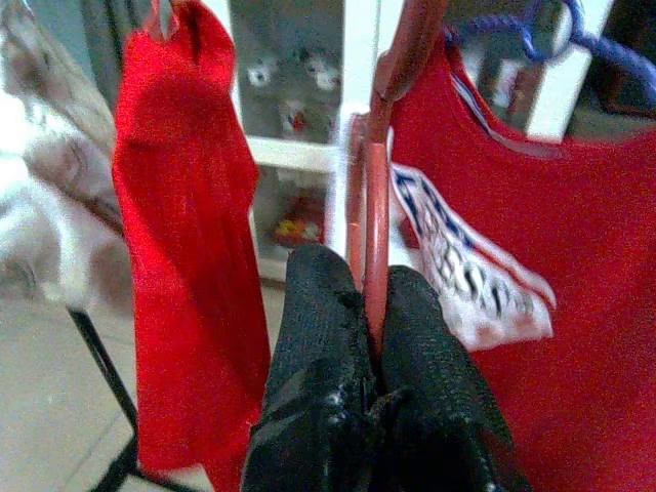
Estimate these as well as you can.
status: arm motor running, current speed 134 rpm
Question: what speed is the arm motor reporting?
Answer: 134 rpm

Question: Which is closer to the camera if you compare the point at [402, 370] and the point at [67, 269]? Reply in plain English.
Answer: It looks like the point at [402, 370] is nearer.

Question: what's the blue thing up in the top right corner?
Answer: a blue plastic hanger

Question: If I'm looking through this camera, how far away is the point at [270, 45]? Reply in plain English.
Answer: Maybe 89.0 cm.

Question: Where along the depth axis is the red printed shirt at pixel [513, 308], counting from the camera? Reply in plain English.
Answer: About 28.4 cm.

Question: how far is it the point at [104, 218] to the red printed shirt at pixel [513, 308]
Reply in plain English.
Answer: ~39.0 cm

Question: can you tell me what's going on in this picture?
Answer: black gripper fingers are up against a reddish hanger among red clothes hung up to dry, with a white-framed cabinet behind them.

